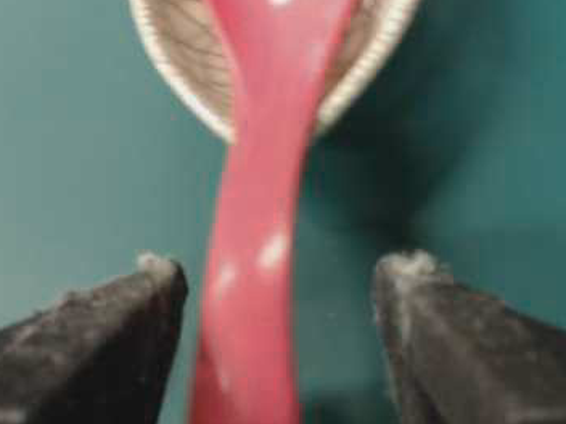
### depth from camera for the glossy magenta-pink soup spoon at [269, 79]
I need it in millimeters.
187 mm.

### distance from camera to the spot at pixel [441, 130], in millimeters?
213 mm.

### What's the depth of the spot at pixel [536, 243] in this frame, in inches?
7.7 in.

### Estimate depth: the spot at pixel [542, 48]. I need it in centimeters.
22.0 cm.

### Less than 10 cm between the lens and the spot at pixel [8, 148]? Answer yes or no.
No.

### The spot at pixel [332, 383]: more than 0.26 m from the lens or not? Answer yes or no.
No.

